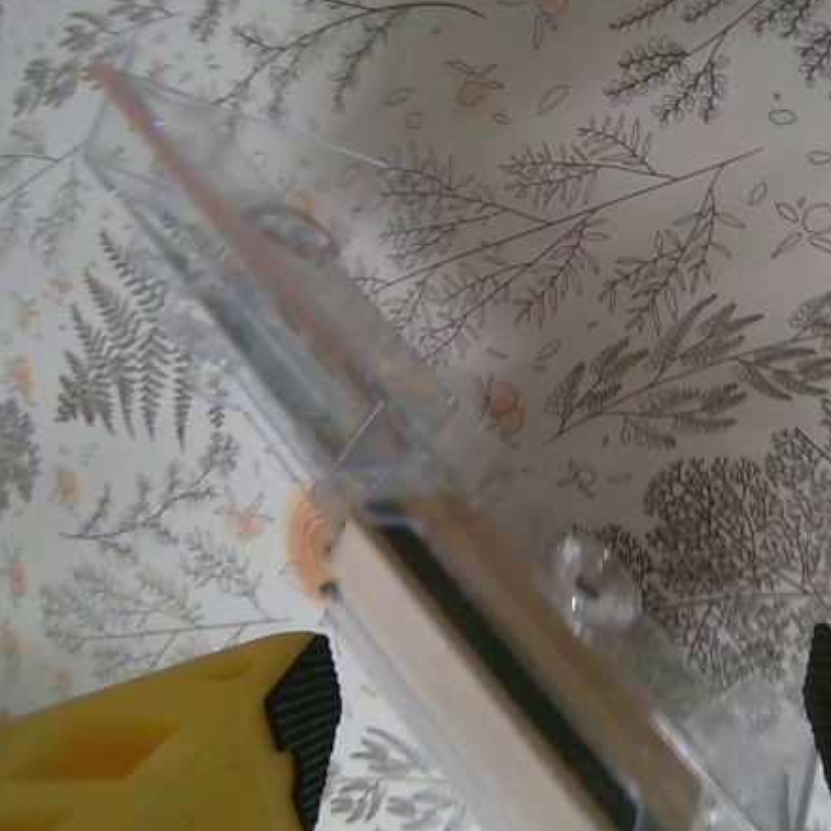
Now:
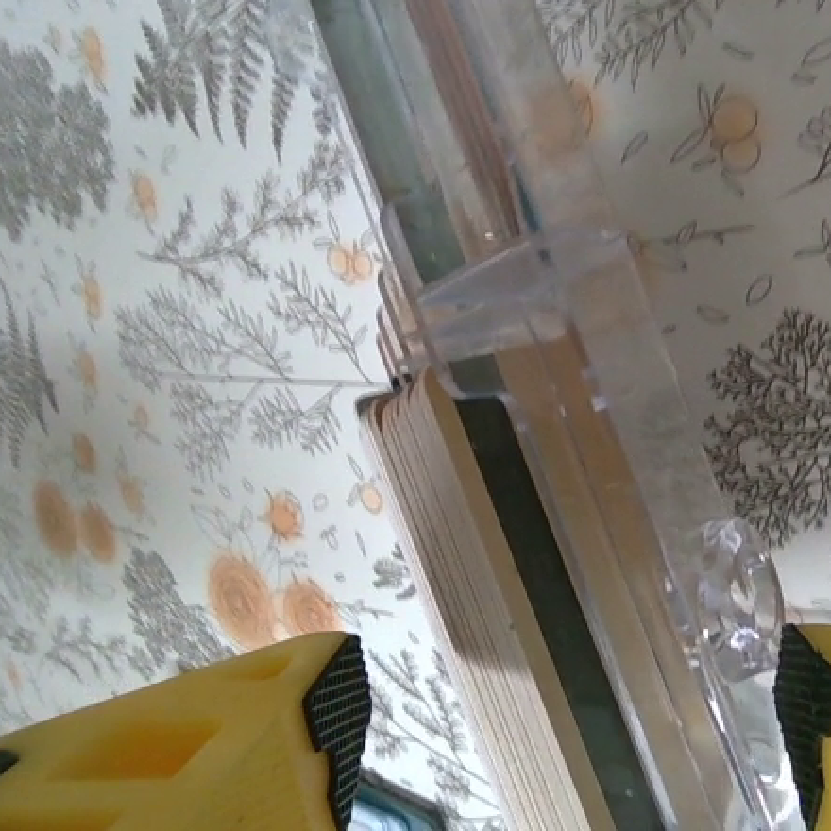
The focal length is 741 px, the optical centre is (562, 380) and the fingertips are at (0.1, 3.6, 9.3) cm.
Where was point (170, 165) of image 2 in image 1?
[90, 459]
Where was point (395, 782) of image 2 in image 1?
out of view
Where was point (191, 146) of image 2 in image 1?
[108, 443]
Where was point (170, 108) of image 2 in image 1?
[90, 415]
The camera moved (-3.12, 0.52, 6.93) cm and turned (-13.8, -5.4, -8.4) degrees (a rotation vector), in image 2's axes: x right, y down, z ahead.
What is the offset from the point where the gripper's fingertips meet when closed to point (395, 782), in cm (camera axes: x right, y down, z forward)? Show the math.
In image 1: out of view, so can't triangulate
Depth by eye ≈ 26.6 cm
Right of the camera ≈ -6.1 cm
Down from the camera ≈ 14.6 cm
From the fingertips = (right, down, depth) - fingertips = (-6.1, 14.6, 26.6) - (0.1, 3.6, 9.3) = (-6.2, 11.0, 17.3) cm
Would the fingertips close on that exact spot? no
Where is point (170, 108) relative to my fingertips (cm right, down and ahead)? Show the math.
In image 1: (90, 415)
Lens distortion: small
Without the rotation = (90, 415) rotated by (13.8, 5.4, 8.4) degrees = (184, 175)
Disparity in y = 175 - 108 = 67 px
Pixels from centre = 175 - 380 = -205 px
Depth = (focal length · move down - pixels from centre · move ahead) / disparity = (741 · 0.52 - (-205) · 6.93) / 67 = (385.32 - (-1420.65)) / 67 = 1805.97 / 67 = 27.0 cm
Right of the camera ≈ -14.5 cm
Down from the camera ≈ -10.0 cm
From the fingertips = (right, down, depth) - fingertips = (-14.5, -10.0, 27.0) - (0.1, 3.6, 9.3) = (-14.6, -13.6, 17.7) cm
Would the fingertips close on that exact spot? no
